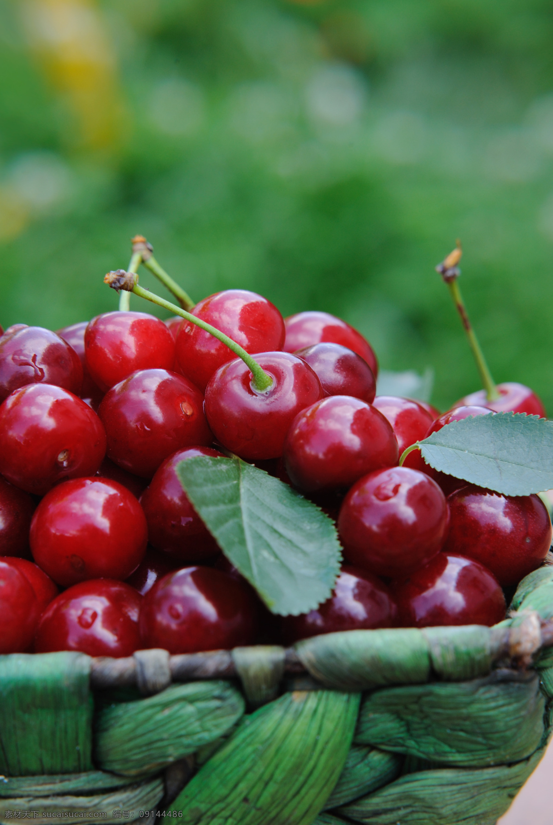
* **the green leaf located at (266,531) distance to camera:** 19 cm
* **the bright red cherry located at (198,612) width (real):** 2 cm
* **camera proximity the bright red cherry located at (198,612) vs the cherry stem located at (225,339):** The bright red cherry
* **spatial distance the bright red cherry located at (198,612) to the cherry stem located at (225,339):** 6 cm
